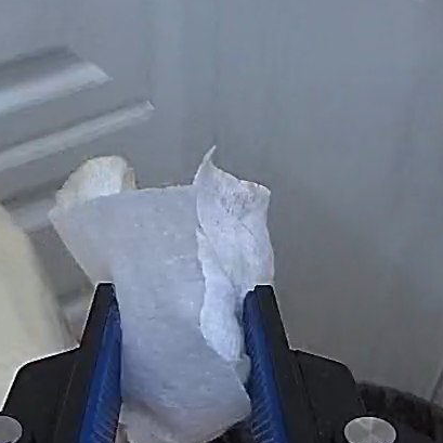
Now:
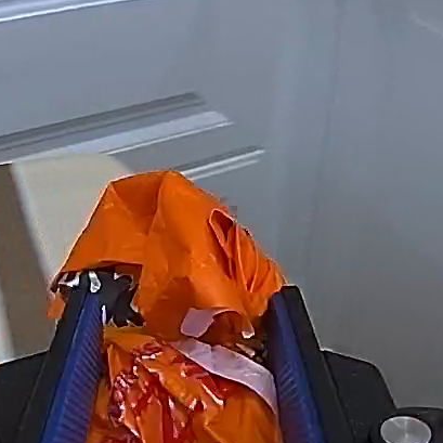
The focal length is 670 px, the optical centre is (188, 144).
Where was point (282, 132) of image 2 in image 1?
[172, 84]
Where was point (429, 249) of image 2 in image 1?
[332, 202]
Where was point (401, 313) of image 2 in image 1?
[312, 274]
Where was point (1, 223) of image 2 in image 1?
out of view
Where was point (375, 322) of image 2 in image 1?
[287, 284]
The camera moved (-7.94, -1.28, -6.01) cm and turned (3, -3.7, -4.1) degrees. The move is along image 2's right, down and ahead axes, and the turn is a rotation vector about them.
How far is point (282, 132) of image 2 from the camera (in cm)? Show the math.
Match in image 1: (172, 84)
Lens distortion: small
Corrected for the turn = (172, 84) rotated by (-3, 3.7, 4.1) degrees = (218, 120)
Disparity in x = 218 − 282 = -64 px
Pixels from centre = 218 − 188 = 30 px
Depth = (focal length × move right − pixels from centre × move ahead) ÷ disparity = (670 × (-7.94) − 30 × (-6.01)) ÷ (-64) = (-5319.8 − (-180.3)) ÷ (-64) = -5139.5 ÷ (-64) = 80.3 cm
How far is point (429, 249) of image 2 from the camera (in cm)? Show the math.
Match in image 1: (332, 202)
Lens distortion: too large to triangulate
Depth by eye ≈ 63.1 cm
